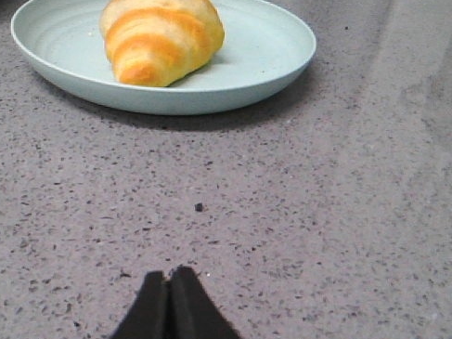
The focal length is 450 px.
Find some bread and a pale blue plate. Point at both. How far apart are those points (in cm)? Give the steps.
Bread: at (161, 29), depth ≈ 27.6 cm
Pale blue plate: at (263, 59), depth ≈ 32.8 cm
Offset across the image ≈ 7.2 cm
Depth offset = 32.8 − 27.6 = 5.2 cm
Straight-line distance = √(offset across the image² + depth offset²) = √(7.2² + 5.2²) = 8.9 cm
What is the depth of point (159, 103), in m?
0.242
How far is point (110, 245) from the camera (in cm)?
18.1
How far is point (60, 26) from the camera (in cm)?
34.0
